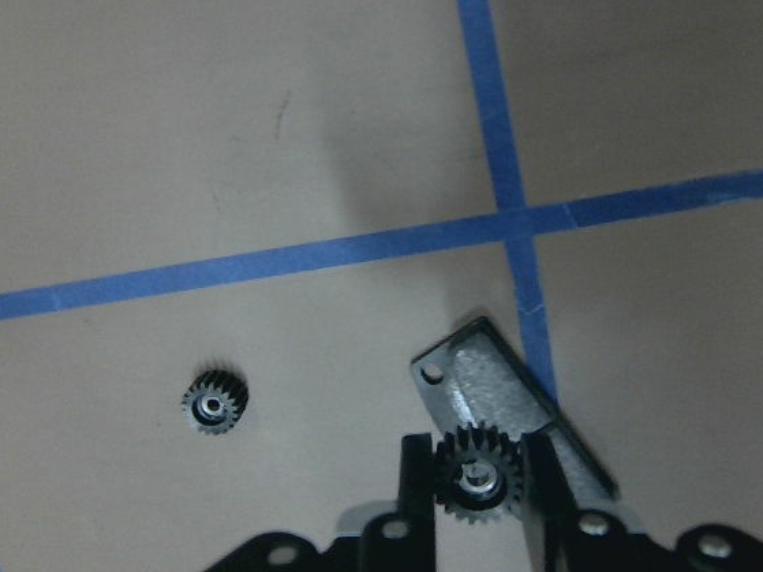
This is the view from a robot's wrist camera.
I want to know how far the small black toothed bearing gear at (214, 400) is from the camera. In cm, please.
Its depth is about 22.6 cm.
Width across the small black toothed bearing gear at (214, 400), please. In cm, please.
Around 2.0 cm, I'd say.
